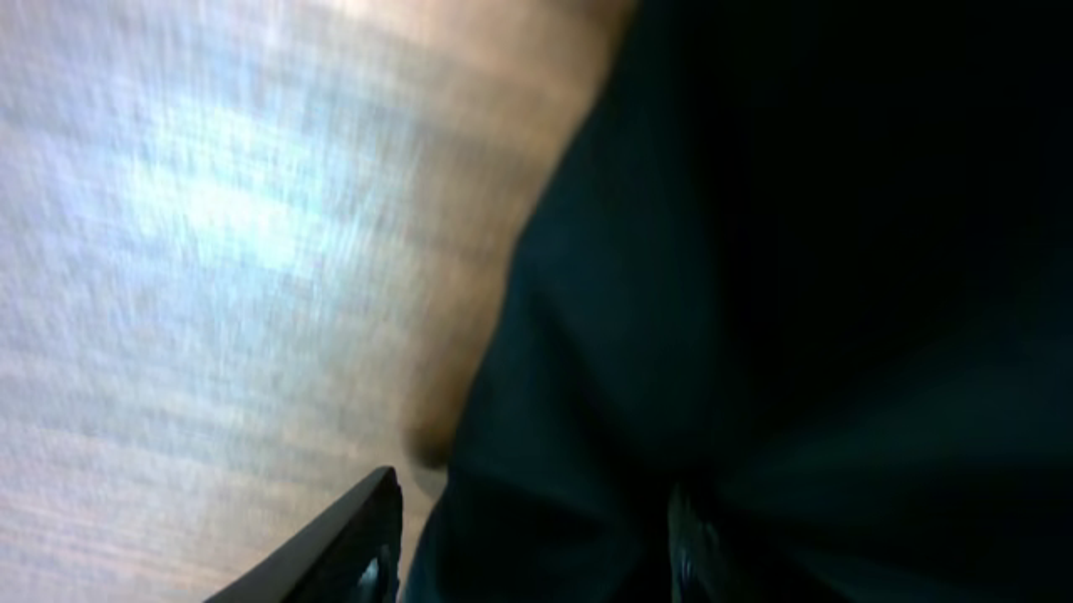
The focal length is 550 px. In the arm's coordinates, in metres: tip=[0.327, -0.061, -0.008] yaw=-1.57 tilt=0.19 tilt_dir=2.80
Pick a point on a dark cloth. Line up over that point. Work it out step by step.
Dark cloth: at (780, 349)
Spot straight below the gripper: (534, 482)
Offset right in the image ≈ 0.035 m
Offset up in the image ≈ 0.033 m
Image right, in the arm's axes = (cos(yaw), sin(yaw)) = (cos(-1.57), sin(-1.57)) = (0.001, -1.000)
Image up, in the arm's axes = (-sin(yaw), cos(yaw)) = (1.000, 0.001)
Move = offset right × image right + offset up × image up = 0.035 × (0.001, -1.000) + 0.033 × (1.000, 0.001) = (0.033, -0.035) m
New position = tip + move = (0.327, -0.061) + (0.033, -0.035) = (0.360, -0.096) m
Length of the move = √(0.033² + (-0.035)²) = 0.048 m
Lined up before moving (within 0.02 m)? 0.048 ≥ 0.02, so no
